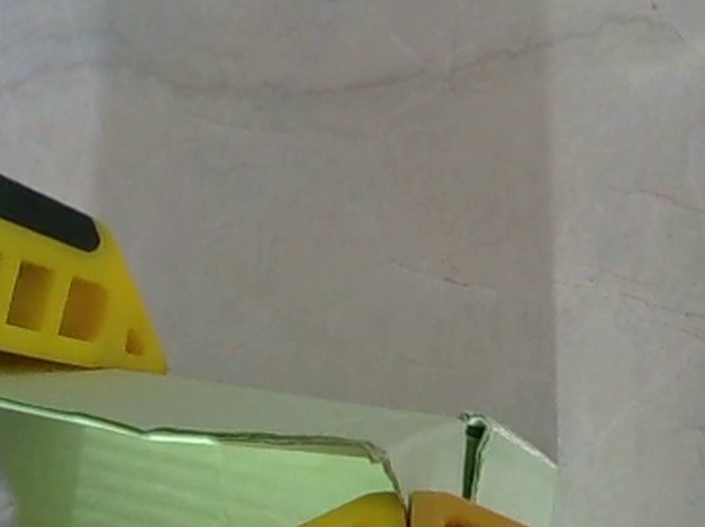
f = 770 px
Prompt: What is the true 3D distance from the surface at 559,473 to the surface at 313,344? Use metres.
Response: Around 0.084 metres, point to point.

Prompt: What's the depth of the surface at 534,442 in this frame? Use metres.
Response: Estimated at 0.212 metres.

Prompt: The surface at 313,344 is less than 0.1 metres from camera, true? Write 1 for yes and 0 for no.
Response: 0

Prompt: Between the surface at 178,330 and the surface at 534,442, how far is it? Use metres.
Response: I get 0.124 metres.

Prompt: In this photo, does the surface at 559,473 lie less than 0.5 metres from the point the shot was taken from? Write 1 for yes and 0 for no.
Response: 1

